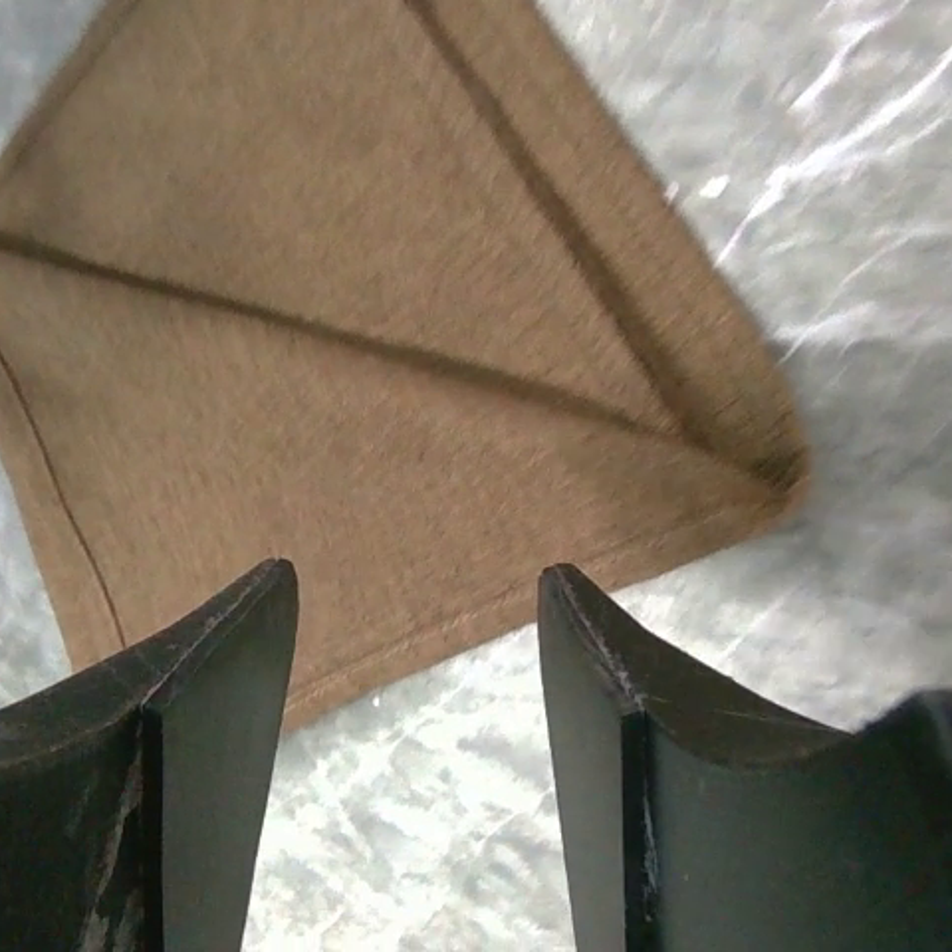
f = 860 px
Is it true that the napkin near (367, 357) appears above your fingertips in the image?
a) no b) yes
b

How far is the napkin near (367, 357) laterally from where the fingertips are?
Left: 17 millimeters.

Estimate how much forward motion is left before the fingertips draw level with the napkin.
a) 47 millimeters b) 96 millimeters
b

